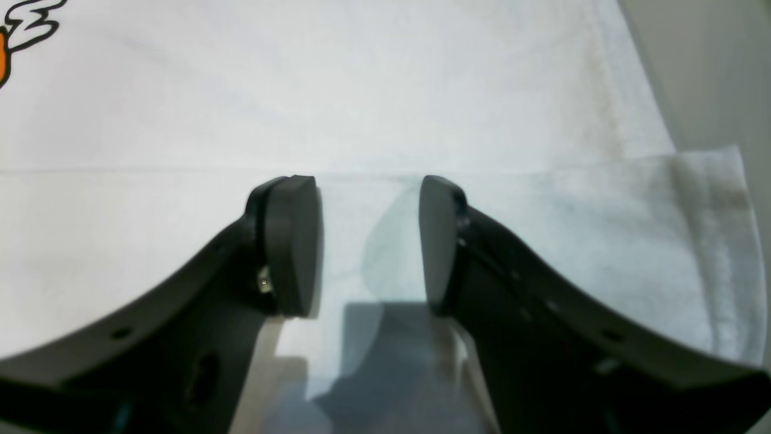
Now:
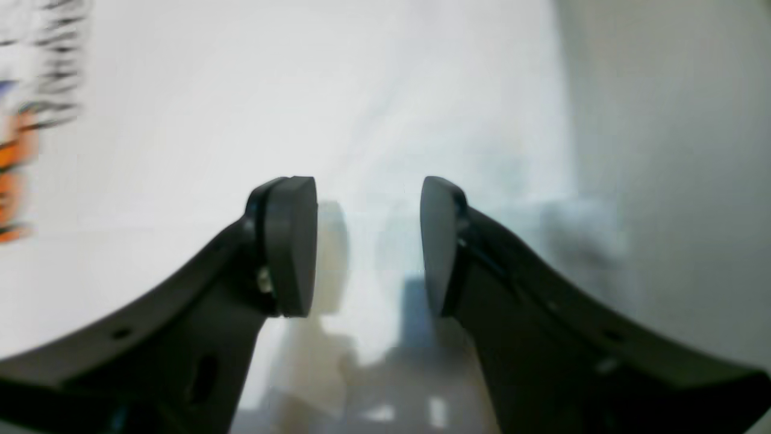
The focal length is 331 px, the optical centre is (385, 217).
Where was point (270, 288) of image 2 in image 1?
on the gripper
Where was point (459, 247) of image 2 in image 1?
on the gripper
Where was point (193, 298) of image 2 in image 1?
on the gripper
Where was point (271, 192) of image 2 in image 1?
on the gripper
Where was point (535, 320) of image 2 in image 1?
on the gripper
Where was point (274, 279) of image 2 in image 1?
on the gripper
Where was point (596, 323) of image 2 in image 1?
on the gripper
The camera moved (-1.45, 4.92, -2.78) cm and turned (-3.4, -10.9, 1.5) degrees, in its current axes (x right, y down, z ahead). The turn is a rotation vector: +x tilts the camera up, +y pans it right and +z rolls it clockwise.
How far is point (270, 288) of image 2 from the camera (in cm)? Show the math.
Same point in image 1: it moves with the camera, so can't triangulate
Estimated depth ≈ 8.7 cm
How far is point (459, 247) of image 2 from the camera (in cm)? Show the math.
Same point in image 1: it moves with the camera, so can't triangulate
Estimated depth ≈ 8.0 cm
